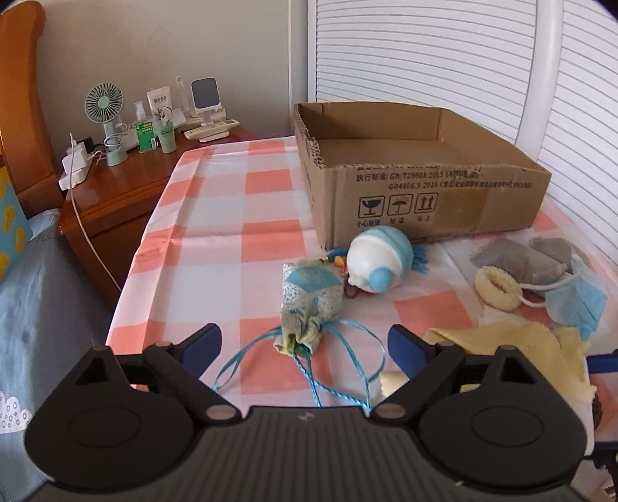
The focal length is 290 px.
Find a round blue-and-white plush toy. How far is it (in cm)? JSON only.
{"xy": [381, 255], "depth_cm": 18.6}
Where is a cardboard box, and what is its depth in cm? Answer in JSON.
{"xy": [423, 171], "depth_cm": 19.6}
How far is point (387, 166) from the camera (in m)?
0.192
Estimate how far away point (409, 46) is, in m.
0.518
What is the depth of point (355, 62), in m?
0.685
